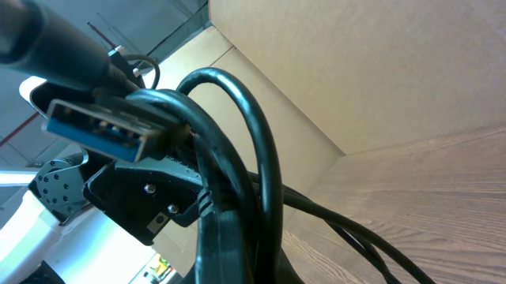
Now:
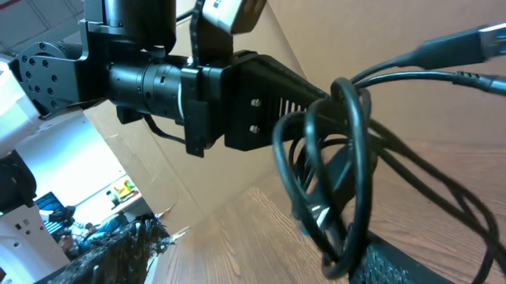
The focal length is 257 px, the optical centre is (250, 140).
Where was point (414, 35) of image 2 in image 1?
[380, 49]
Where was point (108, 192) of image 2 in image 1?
[145, 274]
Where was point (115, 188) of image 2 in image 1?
[151, 267]
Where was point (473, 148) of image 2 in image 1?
[480, 133]
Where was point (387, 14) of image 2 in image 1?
[349, 38]
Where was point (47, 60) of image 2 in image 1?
[57, 173]
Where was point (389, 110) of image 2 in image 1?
[386, 119]
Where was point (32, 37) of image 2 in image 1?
[51, 145]
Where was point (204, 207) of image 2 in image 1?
hidden
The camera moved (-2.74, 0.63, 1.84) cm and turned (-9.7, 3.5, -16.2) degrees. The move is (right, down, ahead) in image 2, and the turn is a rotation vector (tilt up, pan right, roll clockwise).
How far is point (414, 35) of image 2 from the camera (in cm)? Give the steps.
In image 1: (380, 49)
Lens distortion: small
Without the rotation = (380, 49) rotated by (9.7, -3.5, 16.2) degrees = (395, 41)
Disparity in x = 395 − 414 = -19 px
Pixels from centre = 395 − 250 = 145 px
Depth = (focal length × move right − pixels from centre × move ahead) ÷ disparity = (257 × (-2.74) − 145 × 1.84) ÷ (-19) = (-704.18 − 266.8) ÷ (-19) = -970.98 ÷ (-19) = 51.1 cm
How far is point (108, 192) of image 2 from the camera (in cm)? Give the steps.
In image 1: (145, 274)
Lens distortion: small
Without the rotation = (145, 274) rotated by (9.7, -3.5, 16.2) degrees = (107, 192)
Disparity in x = 107 − 108 = -1 px, too small to triangulate
Depth by eye ≈ 350.9 cm
